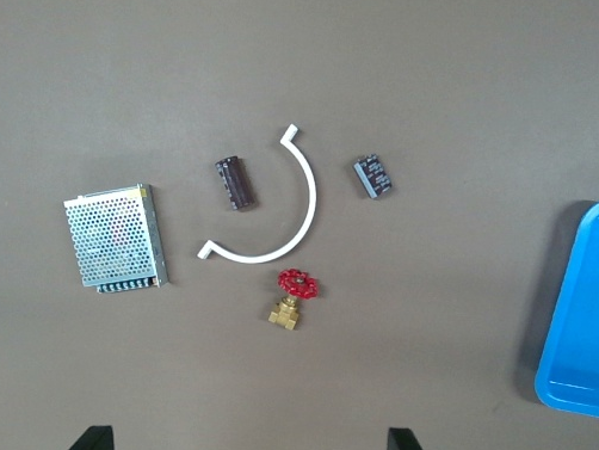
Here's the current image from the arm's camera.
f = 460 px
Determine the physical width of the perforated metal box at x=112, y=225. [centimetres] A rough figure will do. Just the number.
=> 10
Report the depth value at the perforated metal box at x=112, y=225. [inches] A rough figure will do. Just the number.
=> 22
